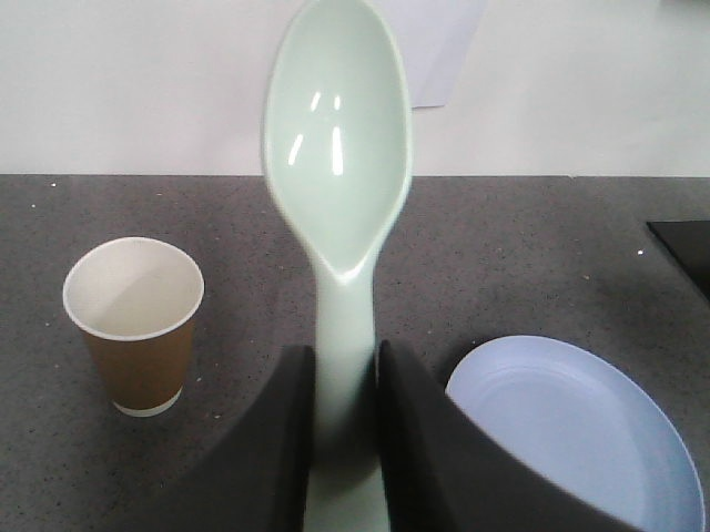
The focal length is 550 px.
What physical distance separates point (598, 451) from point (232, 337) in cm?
34.4

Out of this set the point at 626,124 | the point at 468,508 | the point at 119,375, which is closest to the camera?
the point at 468,508

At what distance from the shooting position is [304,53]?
142mm

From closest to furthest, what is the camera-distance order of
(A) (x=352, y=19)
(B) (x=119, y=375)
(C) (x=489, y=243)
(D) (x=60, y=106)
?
(A) (x=352, y=19) < (B) (x=119, y=375) < (D) (x=60, y=106) < (C) (x=489, y=243)

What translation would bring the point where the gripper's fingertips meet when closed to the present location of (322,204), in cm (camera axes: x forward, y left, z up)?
(0.7, 0.6, 3.9)

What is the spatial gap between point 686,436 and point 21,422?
58.6 centimetres

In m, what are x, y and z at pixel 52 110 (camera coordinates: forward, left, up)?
(0.564, 0.304, 0.137)

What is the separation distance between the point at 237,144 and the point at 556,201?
437mm

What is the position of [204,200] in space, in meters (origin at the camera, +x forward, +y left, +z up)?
(0.634, 0.166, 0.050)

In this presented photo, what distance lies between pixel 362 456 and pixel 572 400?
0.47 m

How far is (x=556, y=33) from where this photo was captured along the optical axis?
629 mm

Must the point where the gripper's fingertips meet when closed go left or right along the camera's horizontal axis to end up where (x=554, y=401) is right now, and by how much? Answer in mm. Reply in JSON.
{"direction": "right", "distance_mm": 193}

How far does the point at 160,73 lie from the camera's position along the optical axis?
22.10 inches

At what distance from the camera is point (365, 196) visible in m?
0.13

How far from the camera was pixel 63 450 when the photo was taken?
0.41 metres

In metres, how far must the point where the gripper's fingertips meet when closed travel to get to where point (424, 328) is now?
0.45

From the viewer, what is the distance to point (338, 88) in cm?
14.1

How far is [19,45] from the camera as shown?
51.2cm

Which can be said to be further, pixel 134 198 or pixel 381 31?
pixel 134 198

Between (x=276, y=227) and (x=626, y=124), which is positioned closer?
(x=276, y=227)

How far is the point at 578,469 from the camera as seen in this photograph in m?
0.47

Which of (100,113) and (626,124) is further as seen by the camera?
(626,124)

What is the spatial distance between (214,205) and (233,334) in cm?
18.0

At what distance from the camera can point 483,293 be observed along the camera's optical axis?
2.003 ft

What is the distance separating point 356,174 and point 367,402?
5.4 centimetres

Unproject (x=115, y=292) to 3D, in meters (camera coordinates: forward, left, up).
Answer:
(0.415, 0.176, -0.037)

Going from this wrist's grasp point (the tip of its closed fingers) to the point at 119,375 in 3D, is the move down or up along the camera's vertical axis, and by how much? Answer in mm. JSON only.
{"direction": "down", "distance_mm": 63}
